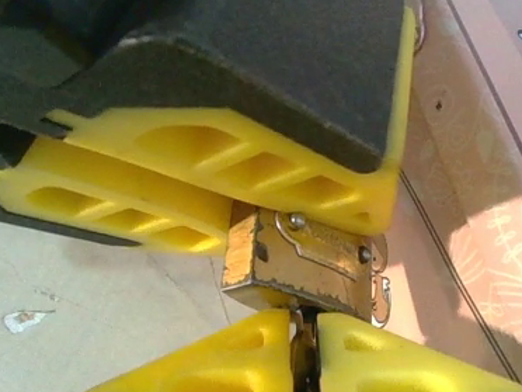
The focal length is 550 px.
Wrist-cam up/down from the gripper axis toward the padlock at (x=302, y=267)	up
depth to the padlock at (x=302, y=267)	0.09m
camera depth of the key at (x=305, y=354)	0.09m
